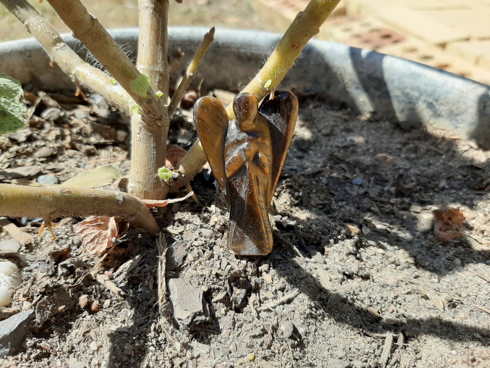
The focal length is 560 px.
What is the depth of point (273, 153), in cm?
17.5
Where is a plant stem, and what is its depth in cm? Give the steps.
Pixel: (191, 71)
Endpoints: (168, 115), (213, 27)
Apparent span = sqrt((213 - 168)^2 + (115 - 27)^2) = 99 px
Actual span ≈ 3.5 cm
Depth = focal length * actual span / apparent span = 560 * 3.5 / 99 = 19.8 cm
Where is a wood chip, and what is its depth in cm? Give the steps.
Pixel: (110, 285)
Endpoints: (95, 274), (124, 296)
Apparent span = sqrt((124 - 95)^2 + (296 - 274)^2) = 36 px
Actual span ≈ 1.1 cm
Depth = focal length * actual span / apparent span = 560 * 1.1 / 36 = 17.1 cm
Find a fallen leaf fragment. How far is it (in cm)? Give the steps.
Pixel: (93, 178)
Endpoints: (50, 186), (118, 172)
Apparent span = sqrt((118 - 50)^2 + (186 - 172)^2) = 69 px
Actual span ≈ 2.6 cm
Depth = focal length * actual span / apparent span = 560 * 2.6 / 69 = 21.1 cm
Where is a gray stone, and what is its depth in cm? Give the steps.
Pixel: (187, 302)
Endpoints: (173, 278), (199, 322)
Apparent span = sqrt((199 - 173)^2 + (322 - 278)^2) = 51 px
Actual span ≈ 1.5 cm
Depth = focal length * actual span / apparent span = 560 * 1.5 / 51 = 16.5 cm
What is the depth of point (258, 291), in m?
0.179
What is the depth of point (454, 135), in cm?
24.3
